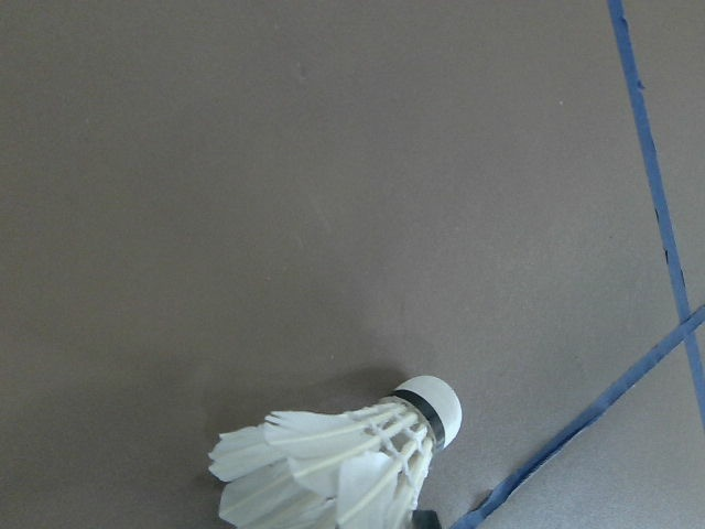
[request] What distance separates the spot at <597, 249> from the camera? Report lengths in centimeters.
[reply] approx. 25.3 cm
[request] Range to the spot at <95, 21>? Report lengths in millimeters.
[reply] approx. 149 mm
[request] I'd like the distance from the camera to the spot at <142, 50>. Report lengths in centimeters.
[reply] approx. 15.5 cm
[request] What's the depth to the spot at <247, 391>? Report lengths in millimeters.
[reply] approx. 180 mm
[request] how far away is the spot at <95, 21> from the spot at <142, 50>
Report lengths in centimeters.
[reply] approx. 1.4 cm
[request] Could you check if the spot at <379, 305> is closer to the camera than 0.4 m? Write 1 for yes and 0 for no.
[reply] 1
